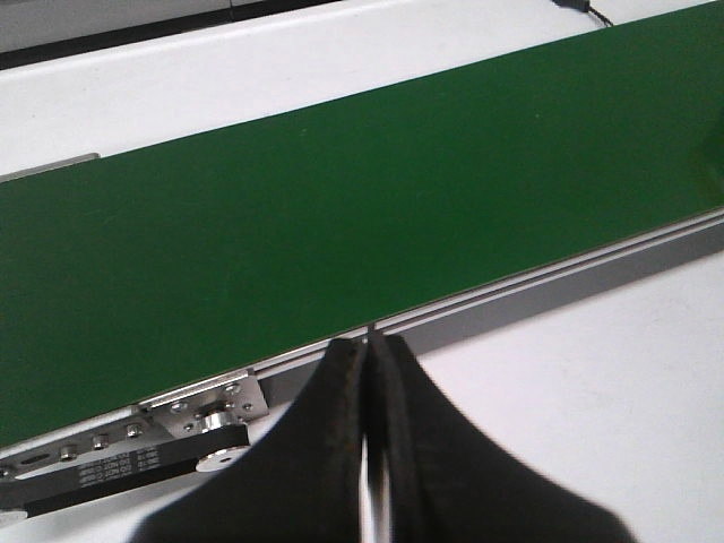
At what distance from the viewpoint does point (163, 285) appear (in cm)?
28.2

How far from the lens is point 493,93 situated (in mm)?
353

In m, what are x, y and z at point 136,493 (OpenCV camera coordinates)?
(-0.120, 0.131, 0.296)

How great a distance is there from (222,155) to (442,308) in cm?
15.5

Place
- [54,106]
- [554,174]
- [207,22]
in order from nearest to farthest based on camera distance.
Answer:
[554,174] → [54,106] → [207,22]

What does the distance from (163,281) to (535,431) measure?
8.59 inches

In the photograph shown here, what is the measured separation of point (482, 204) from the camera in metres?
0.308

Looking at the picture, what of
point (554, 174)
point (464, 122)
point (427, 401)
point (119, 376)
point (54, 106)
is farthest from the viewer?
point (54, 106)

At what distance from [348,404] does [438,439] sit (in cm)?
1.8

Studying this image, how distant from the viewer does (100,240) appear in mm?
296

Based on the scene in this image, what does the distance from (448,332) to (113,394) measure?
0.618 ft

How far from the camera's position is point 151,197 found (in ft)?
1.018

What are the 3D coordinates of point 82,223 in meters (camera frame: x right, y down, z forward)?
(-0.151, -0.012, 0.301)

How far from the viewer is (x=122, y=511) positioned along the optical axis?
292 mm

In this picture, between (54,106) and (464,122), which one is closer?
(464,122)

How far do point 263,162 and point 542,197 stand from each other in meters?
0.160

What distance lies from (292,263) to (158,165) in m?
0.103

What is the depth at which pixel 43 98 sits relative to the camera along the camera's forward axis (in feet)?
1.457

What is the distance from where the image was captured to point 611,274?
14.04 inches

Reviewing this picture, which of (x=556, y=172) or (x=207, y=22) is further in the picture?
(x=207, y=22)

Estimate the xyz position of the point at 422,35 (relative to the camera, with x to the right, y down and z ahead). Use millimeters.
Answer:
(52, -185, 490)

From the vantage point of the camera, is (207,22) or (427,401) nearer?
(427,401)

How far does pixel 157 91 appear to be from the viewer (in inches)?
17.72
